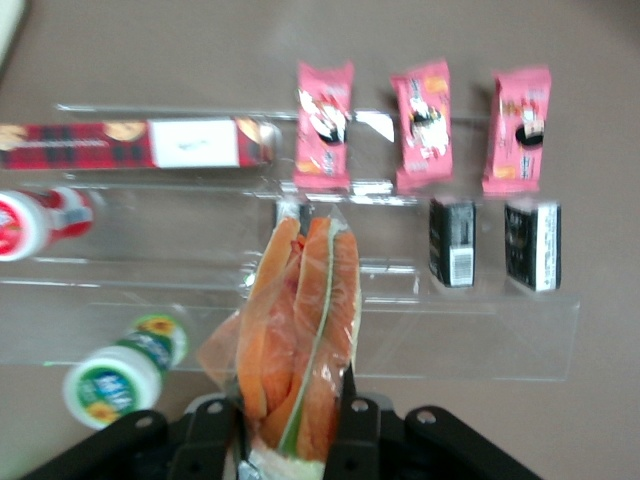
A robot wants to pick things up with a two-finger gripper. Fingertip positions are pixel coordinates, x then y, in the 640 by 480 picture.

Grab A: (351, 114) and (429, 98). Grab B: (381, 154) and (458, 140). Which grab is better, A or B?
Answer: B

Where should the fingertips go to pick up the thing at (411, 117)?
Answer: [[386, 132], [452, 126]]

